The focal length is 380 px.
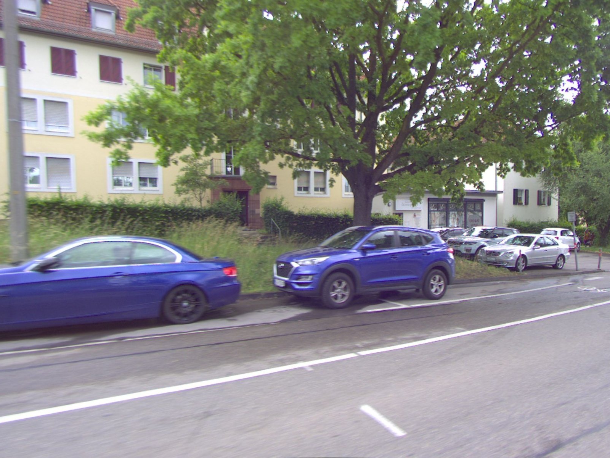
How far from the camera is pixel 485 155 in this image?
44.8 ft

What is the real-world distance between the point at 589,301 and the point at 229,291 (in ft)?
25.9

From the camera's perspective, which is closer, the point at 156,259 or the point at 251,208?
the point at 156,259

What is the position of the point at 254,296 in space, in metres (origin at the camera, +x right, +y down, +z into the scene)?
(-1.12, 1.45, 8.45)

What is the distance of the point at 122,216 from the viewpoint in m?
16.8

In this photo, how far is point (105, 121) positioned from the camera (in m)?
9.61

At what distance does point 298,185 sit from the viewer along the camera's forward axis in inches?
1052

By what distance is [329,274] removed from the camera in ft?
24.0

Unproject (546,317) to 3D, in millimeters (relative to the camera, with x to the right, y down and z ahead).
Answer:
(4405, 1547, 6525)

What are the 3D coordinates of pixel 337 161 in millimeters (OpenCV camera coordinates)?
(1484, -2939, 17038)

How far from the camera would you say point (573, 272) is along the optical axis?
14371 mm

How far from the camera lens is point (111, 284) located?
5.62m

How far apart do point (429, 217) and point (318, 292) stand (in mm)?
22954

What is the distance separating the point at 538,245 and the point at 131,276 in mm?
15038

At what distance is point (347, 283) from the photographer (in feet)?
24.6

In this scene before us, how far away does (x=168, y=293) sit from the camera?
19.7ft

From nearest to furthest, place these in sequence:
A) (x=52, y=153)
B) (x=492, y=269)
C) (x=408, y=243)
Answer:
(x=408, y=243), (x=492, y=269), (x=52, y=153)

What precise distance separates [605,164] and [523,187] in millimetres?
7619

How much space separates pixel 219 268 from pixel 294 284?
1518 millimetres

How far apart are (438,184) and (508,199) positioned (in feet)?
71.4

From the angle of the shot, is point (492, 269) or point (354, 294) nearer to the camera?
point (354, 294)

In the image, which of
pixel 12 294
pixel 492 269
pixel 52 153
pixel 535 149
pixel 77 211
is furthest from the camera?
pixel 52 153

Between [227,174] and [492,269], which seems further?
[227,174]
